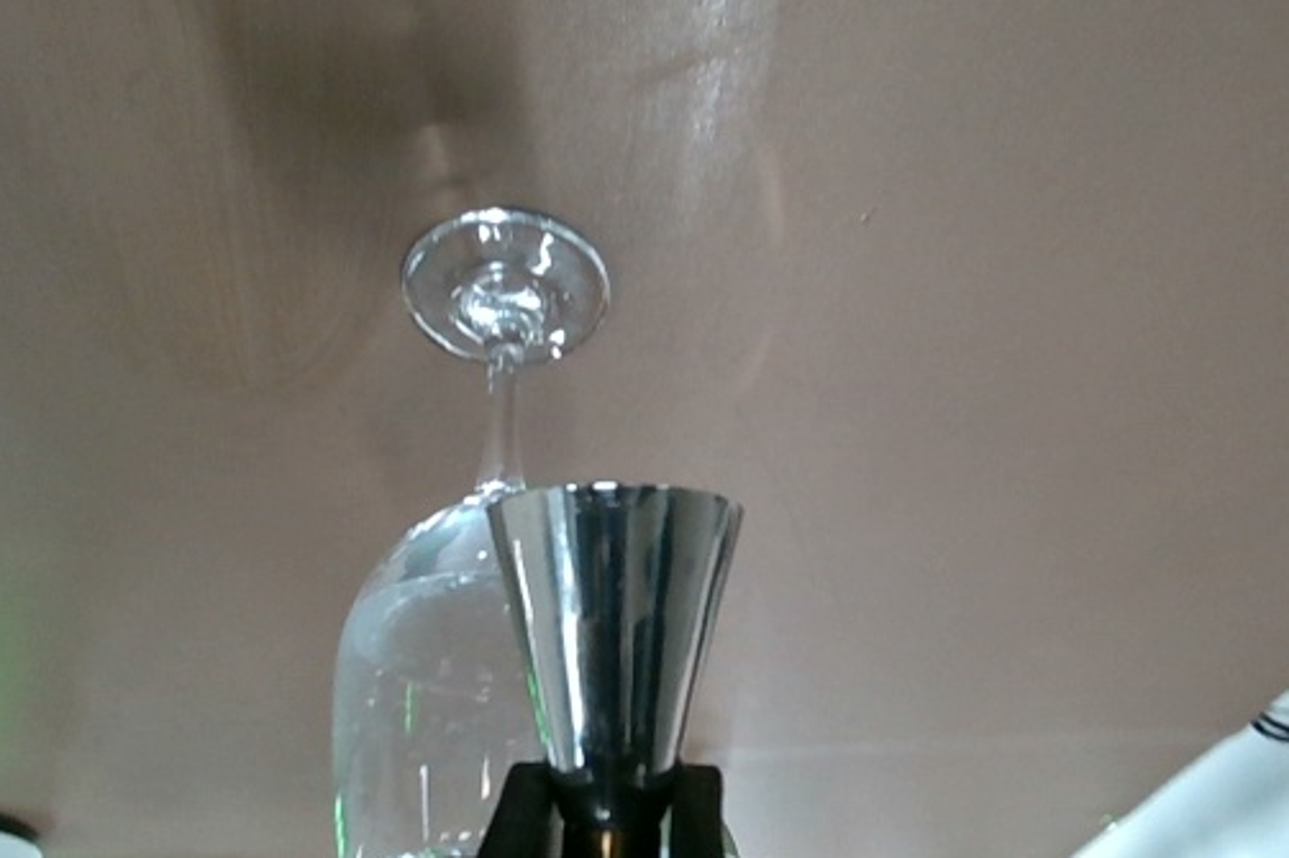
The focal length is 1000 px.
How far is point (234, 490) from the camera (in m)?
0.424
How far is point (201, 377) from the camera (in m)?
0.366
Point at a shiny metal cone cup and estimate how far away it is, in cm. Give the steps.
Pixel: (618, 567)
Opposite edges: (615, 485), (615, 820)
Span in the image = 820 - 485 = 335 px
True span ~ 4.9 cm
Distance from the camera = focal length * true span / span in the image = 1000 * 4.9 / 335 = 14.6 cm
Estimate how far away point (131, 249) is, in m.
0.314
